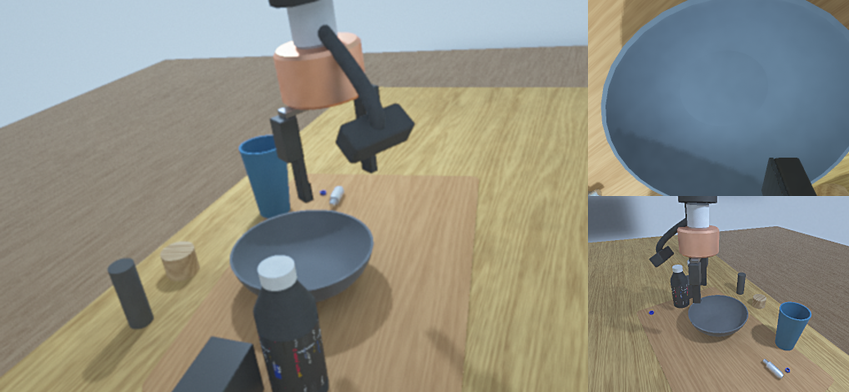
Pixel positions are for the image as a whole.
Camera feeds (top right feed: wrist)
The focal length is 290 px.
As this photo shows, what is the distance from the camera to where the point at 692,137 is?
0.249 m

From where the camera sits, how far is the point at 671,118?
0.779 ft

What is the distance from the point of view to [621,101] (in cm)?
19.6

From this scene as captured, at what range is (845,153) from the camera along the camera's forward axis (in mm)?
213

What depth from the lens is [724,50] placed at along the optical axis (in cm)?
21.3

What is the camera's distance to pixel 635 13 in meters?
0.197

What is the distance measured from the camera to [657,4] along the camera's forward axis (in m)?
0.195

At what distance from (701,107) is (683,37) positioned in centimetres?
6.3

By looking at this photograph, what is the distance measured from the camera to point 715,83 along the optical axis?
0.743 ft

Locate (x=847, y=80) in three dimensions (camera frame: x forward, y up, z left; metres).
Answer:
(0.198, 0.011, -0.079)

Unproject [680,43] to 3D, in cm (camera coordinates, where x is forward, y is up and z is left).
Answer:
(20.2, 3.7, 2.6)

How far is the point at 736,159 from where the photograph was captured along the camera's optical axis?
0.832 feet

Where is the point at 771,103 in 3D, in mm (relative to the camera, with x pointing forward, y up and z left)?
(240, -5, -41)
